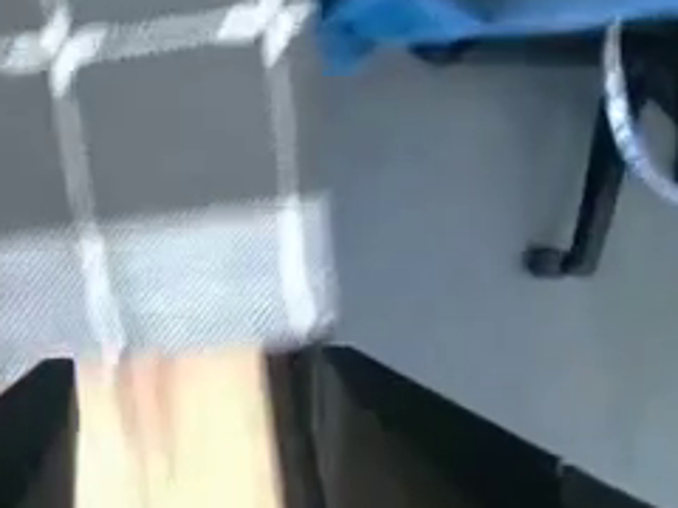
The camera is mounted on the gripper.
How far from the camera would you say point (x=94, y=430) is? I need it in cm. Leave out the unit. 18.1
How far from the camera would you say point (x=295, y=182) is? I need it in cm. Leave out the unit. 20.7
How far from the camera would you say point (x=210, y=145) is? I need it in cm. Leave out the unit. 19.3
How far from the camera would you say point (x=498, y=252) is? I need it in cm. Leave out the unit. 130.9
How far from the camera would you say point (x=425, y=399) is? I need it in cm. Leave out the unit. 9.1
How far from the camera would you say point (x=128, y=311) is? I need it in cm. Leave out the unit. 18.4
